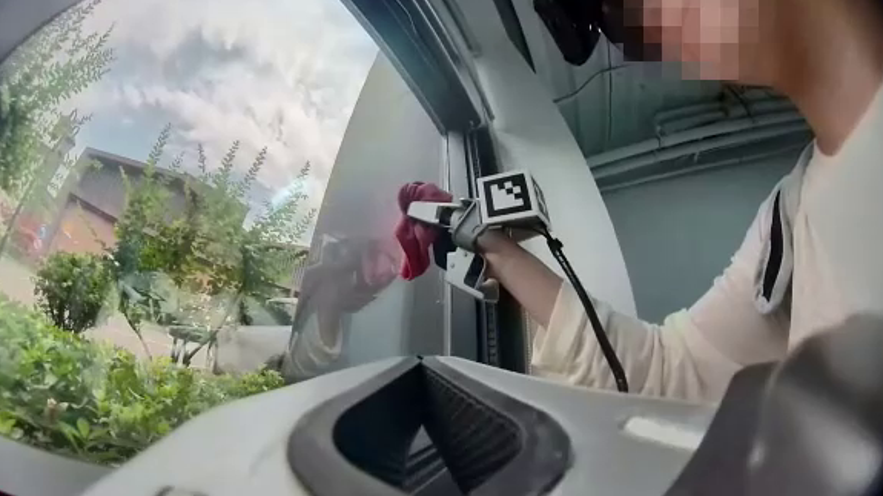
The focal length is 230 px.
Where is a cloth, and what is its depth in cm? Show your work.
Location: (416, 241)
Endpoints: (397, 224), (437, 237)
Span in pixels = √((437 − 397)² + (237 − 224)²) = 42 px
Real span ≈ 6.7 cm
Distance from the camera = focal length × real span ÷ span in pixels = 230 × 6.7 ÷ 42 = 36.7 cm
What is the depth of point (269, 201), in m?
2.077
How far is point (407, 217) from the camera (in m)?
0.358
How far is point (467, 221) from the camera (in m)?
0.280
